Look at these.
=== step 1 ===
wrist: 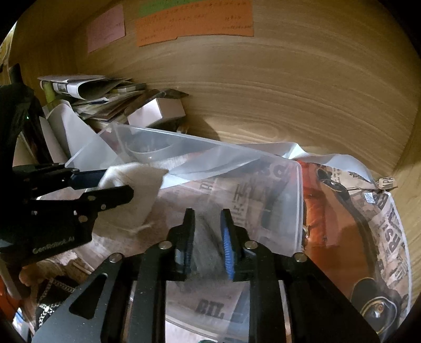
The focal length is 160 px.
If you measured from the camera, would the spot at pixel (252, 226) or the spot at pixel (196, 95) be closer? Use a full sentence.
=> Between the spot at pixel (252, 226) and the spot at pixel (196, 95), the lens is nearest to the spot at pixel (252, 226).
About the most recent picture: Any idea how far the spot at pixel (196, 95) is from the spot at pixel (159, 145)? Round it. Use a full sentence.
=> distance from the spot at pixel (196, 95) to the spot at pixel (159, 145) is roughly 11 cm
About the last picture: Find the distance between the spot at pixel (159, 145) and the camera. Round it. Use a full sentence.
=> Seen from the camera, the spot at pixel (159, 145) lies at a depth of 22 cm.
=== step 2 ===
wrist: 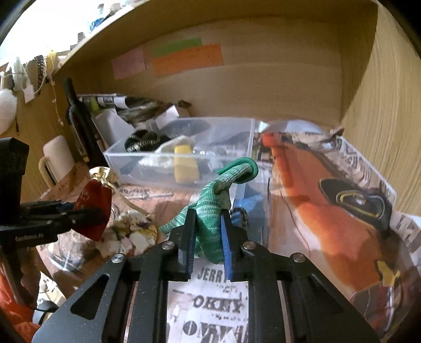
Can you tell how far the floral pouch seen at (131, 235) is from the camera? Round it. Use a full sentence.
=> The camera is separated from the floral pouch seen at (131, 235) by 17 cm.
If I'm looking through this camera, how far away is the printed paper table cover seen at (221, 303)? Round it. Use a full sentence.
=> The printed paper table cover seen at (221, 303) lies at roughly 11 cm from the camera.
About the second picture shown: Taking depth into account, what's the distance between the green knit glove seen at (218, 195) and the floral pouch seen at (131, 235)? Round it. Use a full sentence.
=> The distance separating the green knit glove seen at (218, 195) and the floral pouch seen at (131, 235) is roughly 12 cm.
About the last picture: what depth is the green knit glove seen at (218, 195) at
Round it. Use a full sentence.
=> The green knit glove seen at (218, 195) sits 13 cm from the camera.
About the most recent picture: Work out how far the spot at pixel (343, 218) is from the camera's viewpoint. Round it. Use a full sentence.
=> The camera is separated from the spot at pixel (343, 218) by 15 cm.
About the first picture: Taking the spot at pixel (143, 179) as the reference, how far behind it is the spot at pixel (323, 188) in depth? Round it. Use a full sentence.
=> The difference in camera distance, the spot at pixel (323, 188) minus the spot at pixel (143, 179), is 7 cm.
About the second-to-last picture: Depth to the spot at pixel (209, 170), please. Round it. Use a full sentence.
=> The distance from the camera to the spot at pixel (209, 170) is 23 cm.
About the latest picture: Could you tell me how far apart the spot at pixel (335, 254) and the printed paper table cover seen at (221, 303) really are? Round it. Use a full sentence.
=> In the real scene, the spot at pixel (335, 254) and the printed paper table cover seen at (221, 303) are separated by 13 cm, point to point.
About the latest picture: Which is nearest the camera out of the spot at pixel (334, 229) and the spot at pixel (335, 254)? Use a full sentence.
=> When the spot at pixel (334, 229) and the spot at pixel (335, 254) are compared by distance to the camera, the closer is the spot at pixel (335, 254).
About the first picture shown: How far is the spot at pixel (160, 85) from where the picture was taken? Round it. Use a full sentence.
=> The camera is separated from the spot at pixel (160, 85) by 26 cm.
